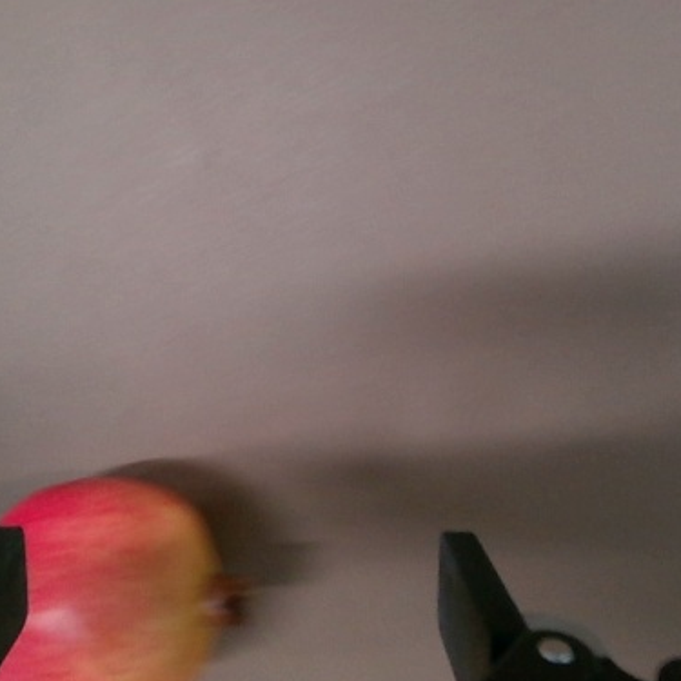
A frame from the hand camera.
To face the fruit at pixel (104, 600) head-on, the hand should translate 39 mm left and 29 mm down.
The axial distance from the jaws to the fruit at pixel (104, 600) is 27 mm.
